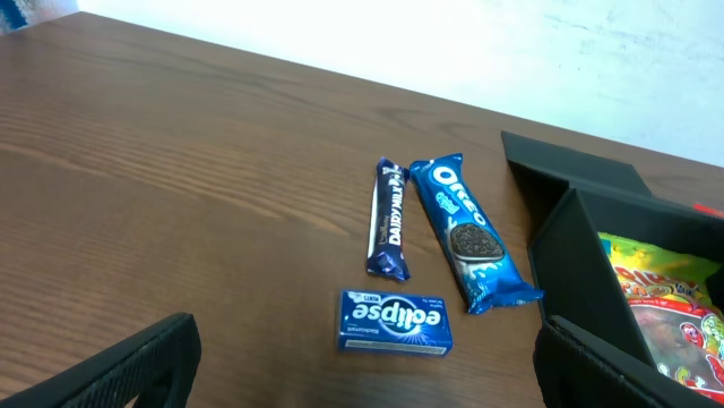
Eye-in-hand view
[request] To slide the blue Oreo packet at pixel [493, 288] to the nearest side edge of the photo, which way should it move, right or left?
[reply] right
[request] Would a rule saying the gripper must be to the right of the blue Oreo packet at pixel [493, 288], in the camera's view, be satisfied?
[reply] no
